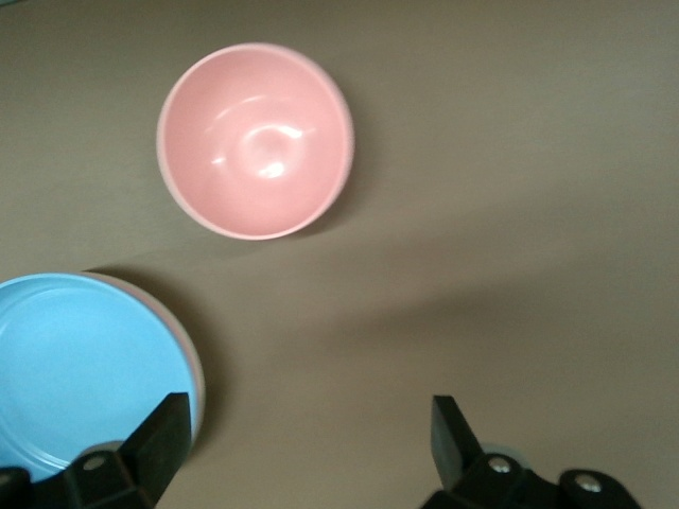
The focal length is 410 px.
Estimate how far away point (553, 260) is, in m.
0.350
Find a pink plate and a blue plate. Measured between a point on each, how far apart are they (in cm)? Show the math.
Pink plate: pixel (256, 129), depth ≈ 32.9 cm
Blue plate: pixel (90, 360), depth ≈ 34.8 cm
Gap across the image ≈ 24.0 cm
Depth gap = 34.8 - 32.9 = 1.9 cm
Distance = √(gap across the image² + depth gap²) = √(24.0² + 1.9²) = 24.1 cm
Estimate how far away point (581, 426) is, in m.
0.364
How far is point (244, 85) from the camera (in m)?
0.310
